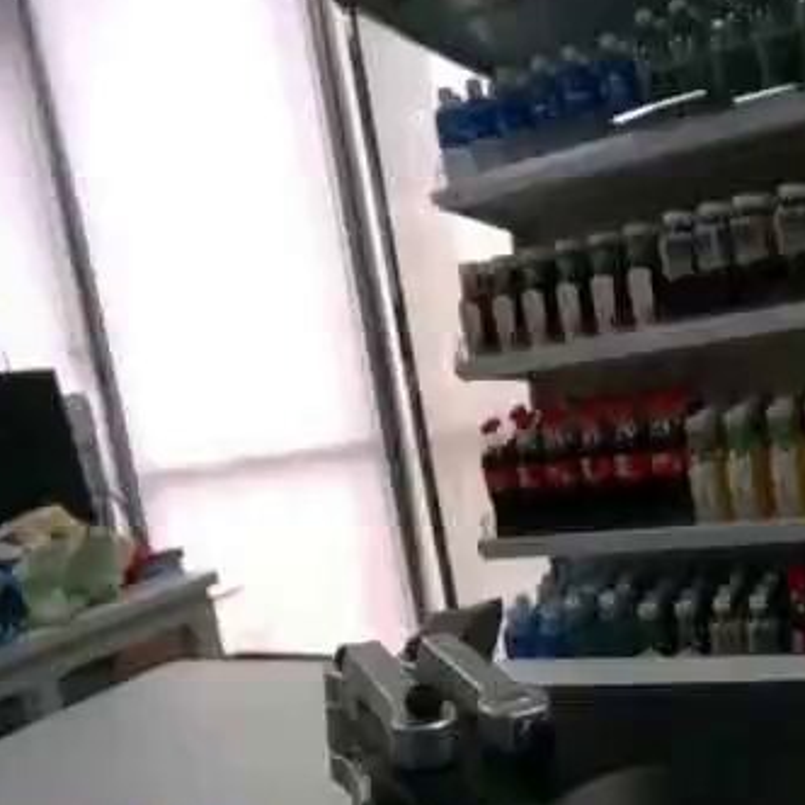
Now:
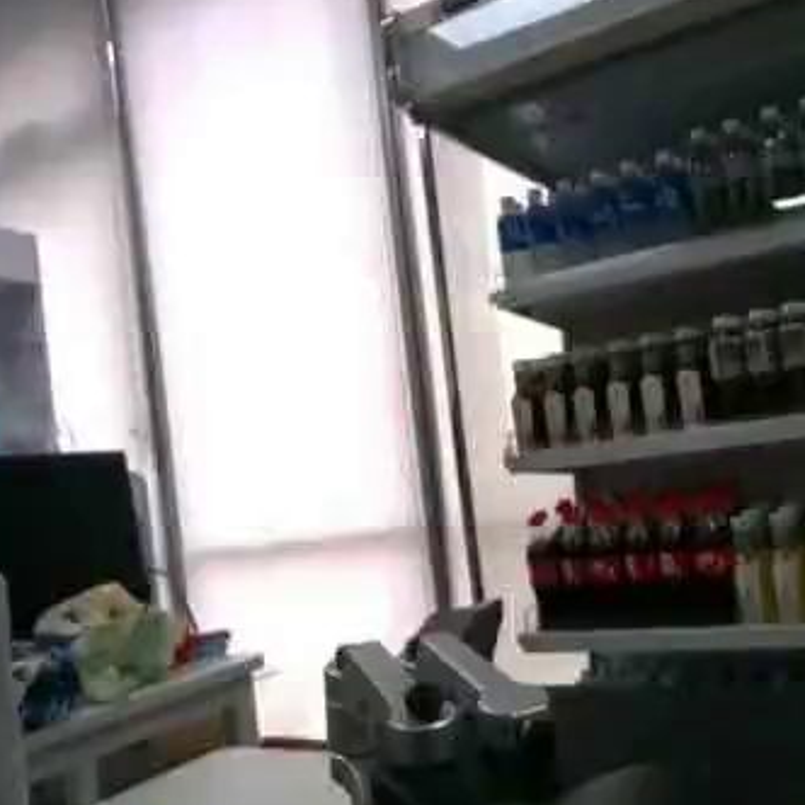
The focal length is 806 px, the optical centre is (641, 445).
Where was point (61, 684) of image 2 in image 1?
[5, 608]
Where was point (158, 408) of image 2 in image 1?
[95, 325]
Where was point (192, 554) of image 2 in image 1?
[143, 474]
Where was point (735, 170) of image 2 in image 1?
[683, 55]
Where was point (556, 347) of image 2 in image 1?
[503, 249]
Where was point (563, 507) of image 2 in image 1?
[517, 414]
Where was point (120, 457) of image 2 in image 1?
[50, 376]
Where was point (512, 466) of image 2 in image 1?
[463, 372]
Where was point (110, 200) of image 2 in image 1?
[18, 99]
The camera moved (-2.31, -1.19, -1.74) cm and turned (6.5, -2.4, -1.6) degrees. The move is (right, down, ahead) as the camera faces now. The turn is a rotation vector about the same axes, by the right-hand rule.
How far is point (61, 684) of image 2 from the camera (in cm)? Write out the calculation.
In image 1: (5, 608)
Lens distortion: too large to triangulate
Depth ≈ 121.0 cm
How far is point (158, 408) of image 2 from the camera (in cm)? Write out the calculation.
In image 1: (95, 325)
Lens distortion: small
Without the rotation = (95, 325) rotated by (-6.5, 2.4, 1.6) degrees = (151, 405)
Shift in x = 151 - 158 = -7 px, too small to triangulate
Depth ≈ 304.8 cm
